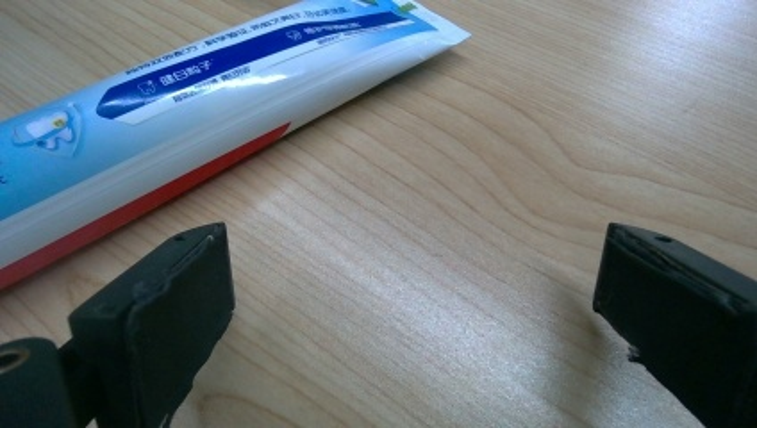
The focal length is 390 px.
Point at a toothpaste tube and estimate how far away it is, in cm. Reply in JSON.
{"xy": [127, 141], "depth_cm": 10.4}
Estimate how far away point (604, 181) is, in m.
0.123
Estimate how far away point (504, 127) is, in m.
0.136
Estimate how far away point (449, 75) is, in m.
0.150
